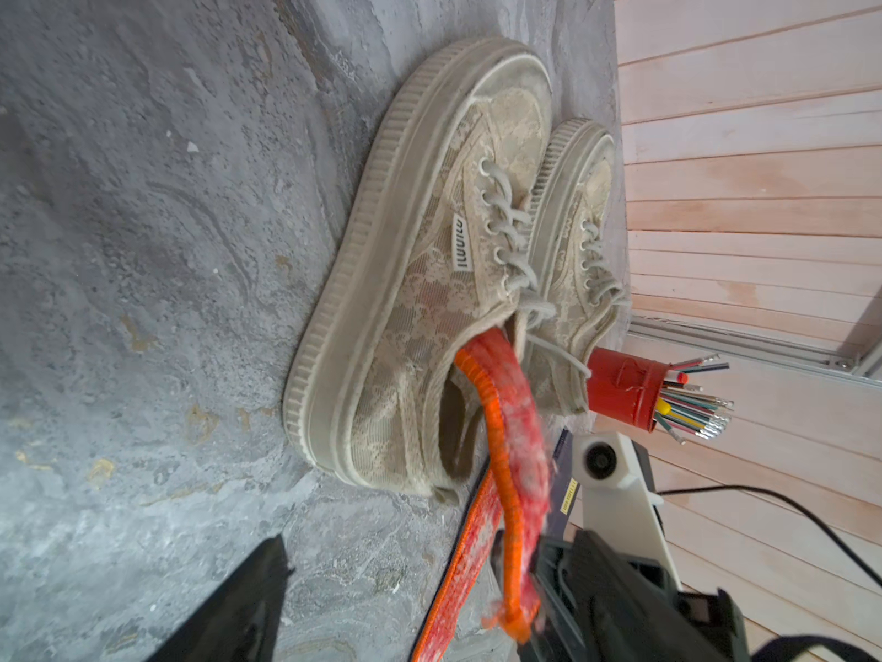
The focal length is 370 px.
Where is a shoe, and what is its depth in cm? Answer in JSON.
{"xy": [430, 277], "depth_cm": 16.7}
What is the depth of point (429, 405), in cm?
15.3
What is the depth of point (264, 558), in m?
0.082
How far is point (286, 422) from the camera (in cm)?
17.9
